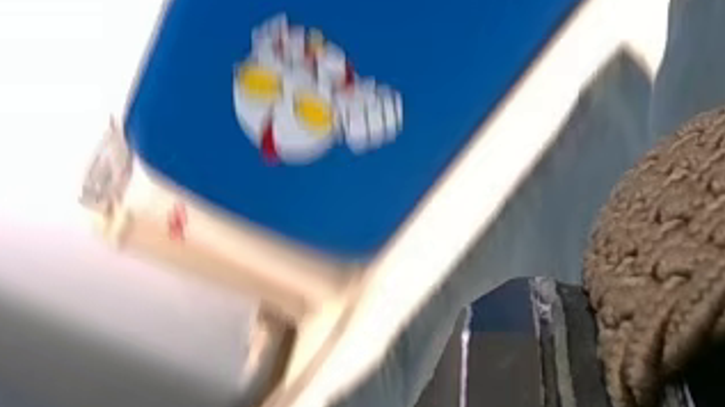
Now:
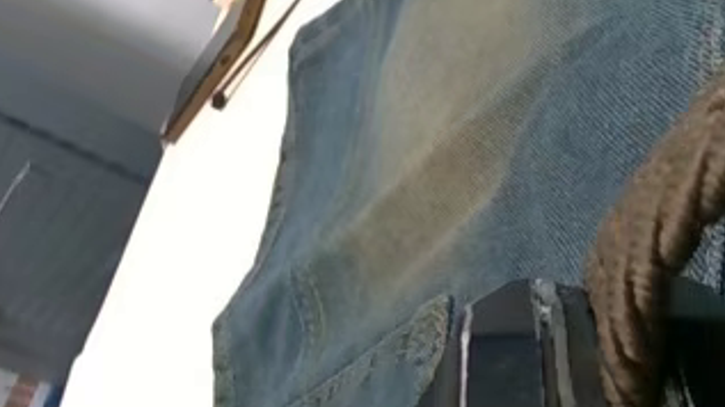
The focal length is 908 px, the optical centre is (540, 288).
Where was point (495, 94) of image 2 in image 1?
out of view
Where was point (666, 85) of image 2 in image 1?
out of view
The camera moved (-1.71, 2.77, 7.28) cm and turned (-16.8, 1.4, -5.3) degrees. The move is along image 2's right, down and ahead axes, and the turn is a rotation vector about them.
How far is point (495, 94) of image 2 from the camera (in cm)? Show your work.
Match in image 1: out of view, so can't triangulate
Depth ≈ 23.7 cm
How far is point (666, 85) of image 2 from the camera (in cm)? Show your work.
Match in image 1: out of view, so can't triangulate
Depth ≈ 16.5 cm
